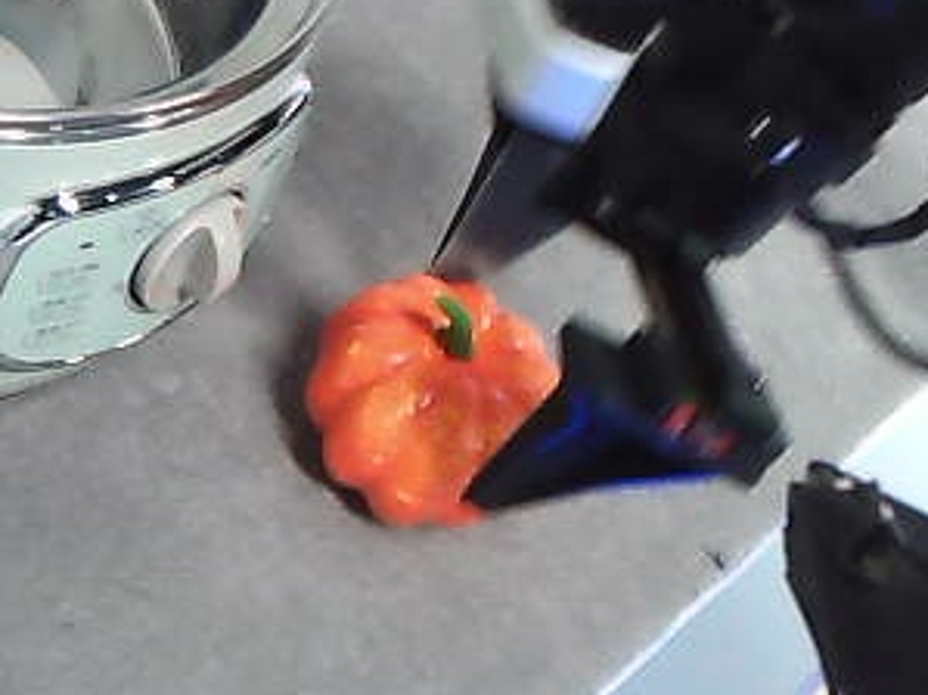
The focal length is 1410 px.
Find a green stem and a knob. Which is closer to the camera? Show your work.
Green stem: pixel (460, 339), depth ≈ 44.0 cm
Knob: pixel (190, 262), depth ≈ 38.2 cm
Depths: 38.2 < 44.0
Answer: knob
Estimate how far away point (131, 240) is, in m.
0.360
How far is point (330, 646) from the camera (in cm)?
41.8
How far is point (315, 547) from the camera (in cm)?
43.8
